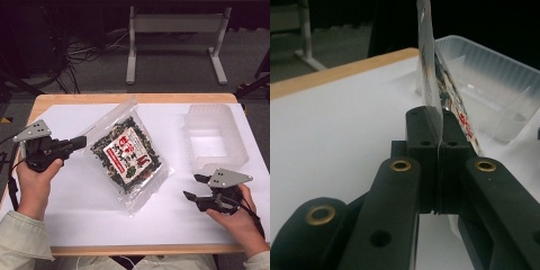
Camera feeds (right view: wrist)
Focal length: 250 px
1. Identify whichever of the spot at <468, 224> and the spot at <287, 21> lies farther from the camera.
Given the spot at <468, 224> and the spot at <287, 21>, the farther one from the lens is the spot at <287, 21>.
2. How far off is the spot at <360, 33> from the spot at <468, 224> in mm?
The spot at <360, 33> lies at a distance from the spot at <468, 224> of about 2729 millimetres.
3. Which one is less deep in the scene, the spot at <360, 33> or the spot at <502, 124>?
Comparing how far the spot at <360, 33> and the spot at <502, 124> are from the camera, the nearer is the spot at <502, 124>.
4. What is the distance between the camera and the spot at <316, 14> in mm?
From the lens, the spot at <316, 14> is about 2210 millimetres away.
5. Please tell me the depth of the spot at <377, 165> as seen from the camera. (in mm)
The camera is separated from the spot at <377, 165> by 330 millimetres.
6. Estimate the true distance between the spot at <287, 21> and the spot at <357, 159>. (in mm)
The estimated distance from the spot at <357, 159> to the spot at <287, 21> is 1665 millimetres.
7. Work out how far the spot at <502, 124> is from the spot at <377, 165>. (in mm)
distance from the spot at <502, 124> to the spot at <377, 165> is roughly 219 millimetres
